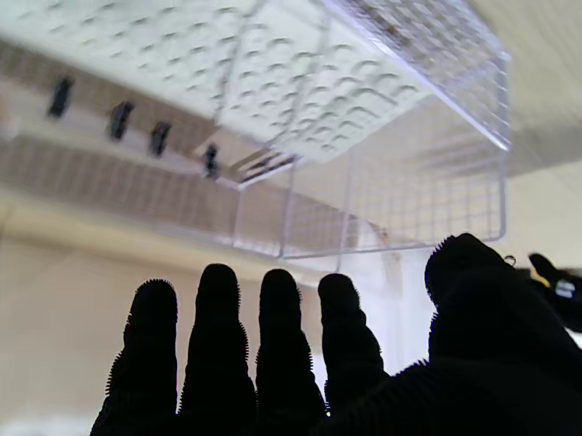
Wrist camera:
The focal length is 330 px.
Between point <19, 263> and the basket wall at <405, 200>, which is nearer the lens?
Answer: point <19, 263>
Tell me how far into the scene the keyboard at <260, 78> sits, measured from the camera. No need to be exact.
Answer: 250 millimeters
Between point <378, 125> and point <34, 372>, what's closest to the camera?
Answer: point <378, 125>
